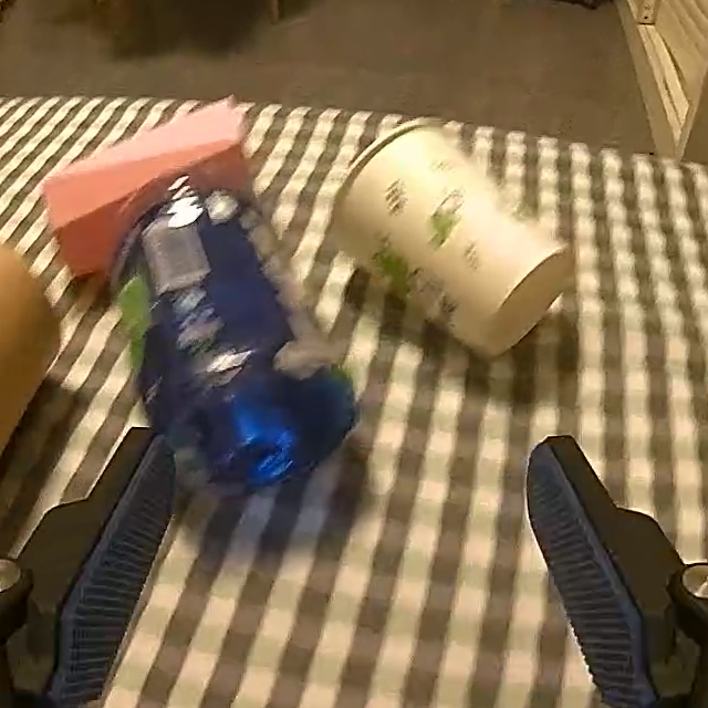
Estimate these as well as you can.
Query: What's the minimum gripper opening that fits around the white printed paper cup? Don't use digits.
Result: Five centimetres.
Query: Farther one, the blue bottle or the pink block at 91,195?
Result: The pink block.
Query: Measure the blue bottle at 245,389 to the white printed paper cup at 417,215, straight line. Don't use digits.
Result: Ten centimetres.
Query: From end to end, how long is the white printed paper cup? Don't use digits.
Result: Nine centimetres.
